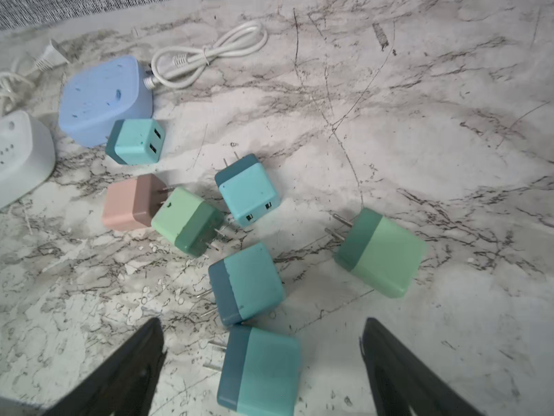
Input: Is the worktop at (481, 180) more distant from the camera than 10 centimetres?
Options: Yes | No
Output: Yes
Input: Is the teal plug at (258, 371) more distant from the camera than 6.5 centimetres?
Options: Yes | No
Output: Yes
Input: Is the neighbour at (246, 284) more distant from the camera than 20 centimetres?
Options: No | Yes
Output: No
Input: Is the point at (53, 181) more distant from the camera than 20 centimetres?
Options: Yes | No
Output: Yes
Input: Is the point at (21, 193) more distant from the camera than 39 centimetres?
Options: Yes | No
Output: No
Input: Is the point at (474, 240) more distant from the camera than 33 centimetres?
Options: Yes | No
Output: No
